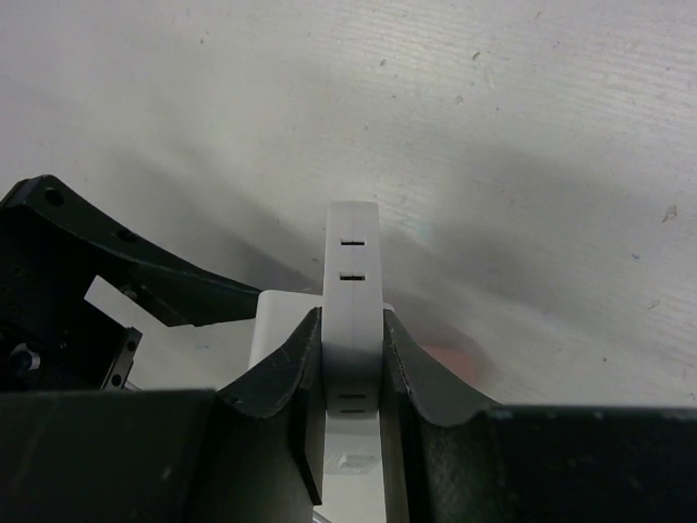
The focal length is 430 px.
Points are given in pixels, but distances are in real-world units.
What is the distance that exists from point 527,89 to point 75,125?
32.4 centimetres

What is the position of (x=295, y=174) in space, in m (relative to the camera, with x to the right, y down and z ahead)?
(-0.035, -0.053, 0.241)

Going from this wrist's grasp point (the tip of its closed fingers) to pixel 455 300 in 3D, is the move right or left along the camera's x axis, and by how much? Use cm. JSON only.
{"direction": "right", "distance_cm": 5.1}

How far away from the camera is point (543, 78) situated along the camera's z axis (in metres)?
0.172

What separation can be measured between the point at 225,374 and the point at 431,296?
0.584ft

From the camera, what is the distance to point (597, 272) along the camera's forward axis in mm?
182

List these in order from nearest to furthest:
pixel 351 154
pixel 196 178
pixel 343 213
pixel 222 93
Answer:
pixel 343 213 → pixel 351 154 → pixel 222 93 → pixel 196 178

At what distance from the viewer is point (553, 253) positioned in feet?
0.619

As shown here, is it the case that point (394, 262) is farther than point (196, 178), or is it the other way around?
point (196, 178)

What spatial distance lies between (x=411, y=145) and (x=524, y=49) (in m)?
0.061

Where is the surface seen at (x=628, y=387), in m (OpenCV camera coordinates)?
(0.121, 0.053, 0.188)

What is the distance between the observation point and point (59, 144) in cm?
34.0

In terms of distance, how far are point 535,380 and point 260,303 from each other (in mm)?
136

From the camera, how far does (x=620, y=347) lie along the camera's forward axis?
0.609 ft

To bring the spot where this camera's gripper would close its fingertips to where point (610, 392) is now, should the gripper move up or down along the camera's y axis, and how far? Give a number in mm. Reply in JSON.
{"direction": "down", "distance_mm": 39}

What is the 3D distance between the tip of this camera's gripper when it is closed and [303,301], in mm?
33

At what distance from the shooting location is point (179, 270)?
202 millimetres

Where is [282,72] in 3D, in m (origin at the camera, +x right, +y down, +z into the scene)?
(-0.040, -0.105, 0.228)

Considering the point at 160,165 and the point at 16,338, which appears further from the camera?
the point at 160,165

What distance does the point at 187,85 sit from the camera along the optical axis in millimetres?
261

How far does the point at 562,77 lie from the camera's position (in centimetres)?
16.9

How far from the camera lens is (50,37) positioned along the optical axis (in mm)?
311

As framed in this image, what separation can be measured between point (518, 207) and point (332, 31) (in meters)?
0.124

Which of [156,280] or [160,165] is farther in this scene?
[160,165]

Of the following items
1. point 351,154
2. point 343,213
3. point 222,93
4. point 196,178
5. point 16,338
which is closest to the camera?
point 343,213

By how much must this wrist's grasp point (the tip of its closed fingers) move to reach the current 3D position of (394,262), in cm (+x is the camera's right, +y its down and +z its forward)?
(2.1, -2.1, 7.7)

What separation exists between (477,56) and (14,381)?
0.238m
